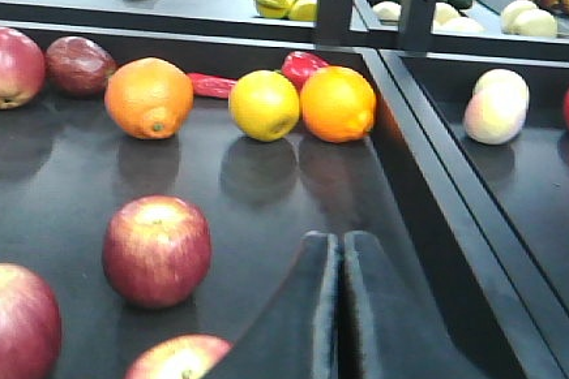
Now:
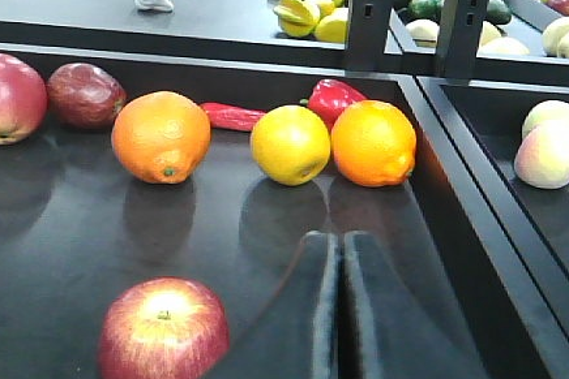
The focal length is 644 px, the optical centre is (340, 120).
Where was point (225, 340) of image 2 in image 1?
[207, 244]
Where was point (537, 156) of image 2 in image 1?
[481, 115]
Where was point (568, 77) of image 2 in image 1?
[515, 50]
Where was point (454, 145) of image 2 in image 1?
[411, 108]
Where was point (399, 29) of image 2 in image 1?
[365, 9]
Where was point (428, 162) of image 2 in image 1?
[387, 122]
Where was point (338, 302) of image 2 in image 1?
on the gripper
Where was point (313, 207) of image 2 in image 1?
[285, 158]
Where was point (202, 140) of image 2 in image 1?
[186, 100]
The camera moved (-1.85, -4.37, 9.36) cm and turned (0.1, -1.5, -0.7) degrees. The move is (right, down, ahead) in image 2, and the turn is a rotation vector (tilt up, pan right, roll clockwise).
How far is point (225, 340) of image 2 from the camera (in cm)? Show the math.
Match in image 1: (207, 244)
Lens distortion: small
Corrected for the turn = (207, 244) rotated by (-0.1, 1.5, 0.7) degrees = (223, 243)
Shift in y = 243 - 340 = -97 px
Pixels from centre = 243 - 120 = 123 px
Depth = (focal length · move down - pixels from centre · move ahead) / shift = (644 · (-4.37) - 123 · 9.36) / (-97) = (-2814.28 - 1151.28) / (-97) = -3965.56 / (-97) = 40.9 cm
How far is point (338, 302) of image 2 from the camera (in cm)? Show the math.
Match in image 1: it moves with the camera, so can't triangulate
Estimated depth ≈ 9.8 cm
